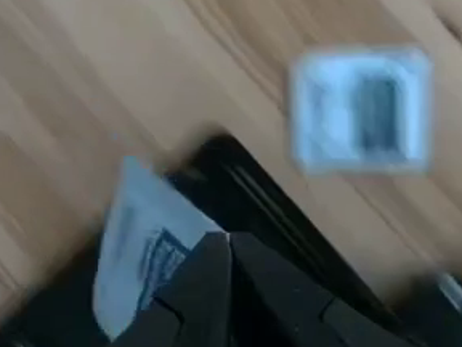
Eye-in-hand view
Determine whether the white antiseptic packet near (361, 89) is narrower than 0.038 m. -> no
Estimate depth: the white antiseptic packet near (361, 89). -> 22.1 cm
